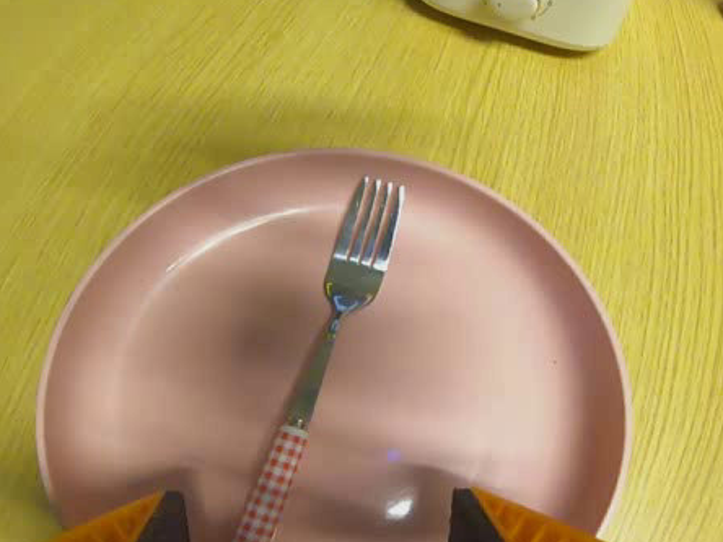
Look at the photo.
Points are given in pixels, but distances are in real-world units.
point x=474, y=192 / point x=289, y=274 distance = 0.079 m
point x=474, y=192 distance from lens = 0.199 m
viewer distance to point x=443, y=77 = 0.268 m
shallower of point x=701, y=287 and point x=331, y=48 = point x=701, y=287
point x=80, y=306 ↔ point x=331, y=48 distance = 0.209 m
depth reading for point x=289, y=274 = 0.202 m
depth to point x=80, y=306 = 0.169 m
